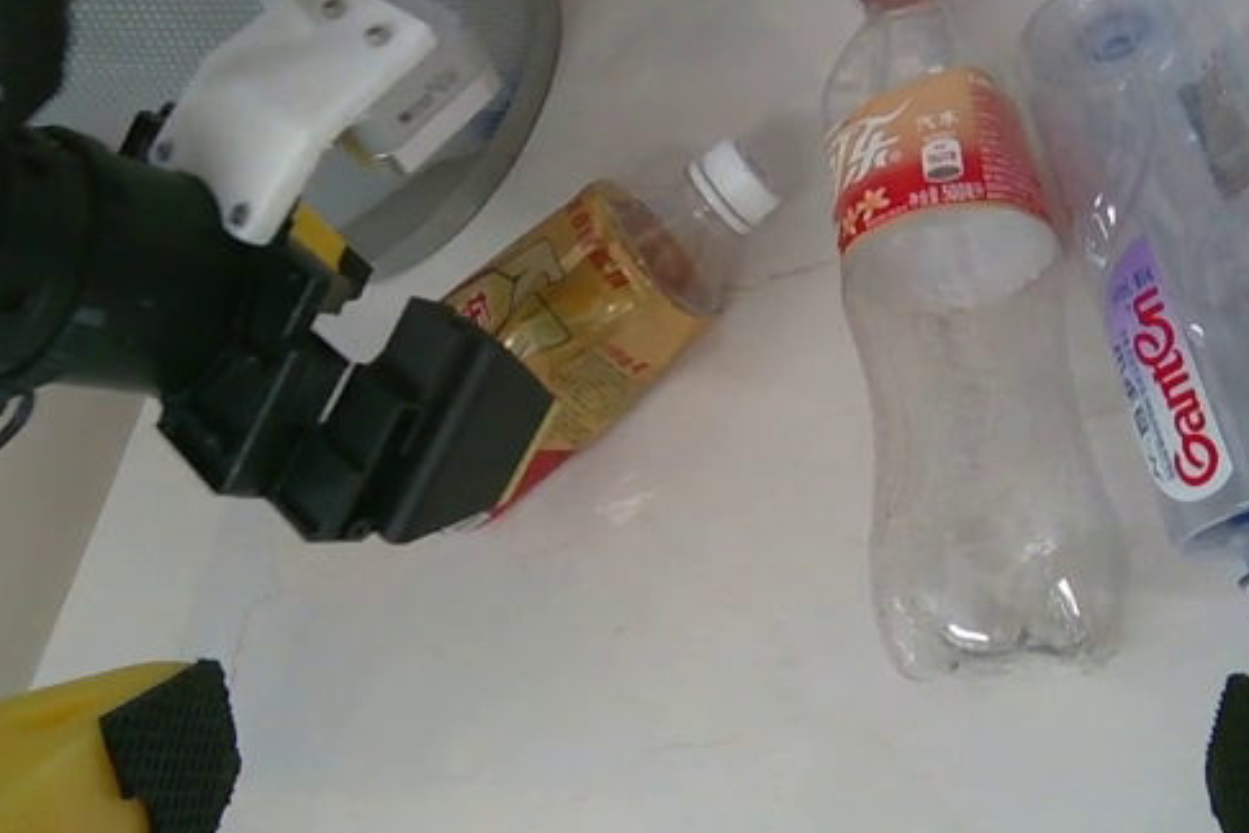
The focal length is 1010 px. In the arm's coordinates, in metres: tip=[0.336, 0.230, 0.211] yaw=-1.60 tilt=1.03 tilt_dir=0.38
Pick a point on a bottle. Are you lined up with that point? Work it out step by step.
Bottle: at (995, 525)
Spot straight below the gripper: (1172, 790)
Gap right in the image ≈ -0.022 m
Gap up in the image ≈ 0.057 m
Image right, in the arm's axes = (cos(yaw), sin(yaw)) = (cos(-1.60), sin(-1.60)) = (-0.029, -1.000)
Image up, in the arm's axes = (-sin(yaw), cos(yaw)) = (1.000, -0.029)
Move = gap right × image right + gap up × image up = -0.022 × (-0.029, -1.000) + 0.057 × (1.000, -0.029) = (0.058, 0.020) m
Target = tip + move = (0.336, 0.230) + (0.058, 0.020) = (0.394, 0.250) m
Length of the move = √(0.058² + 0.020²) = 0.061 m
Lined up (within 0.02 m)? 0.061 ≥ 0.02, so no
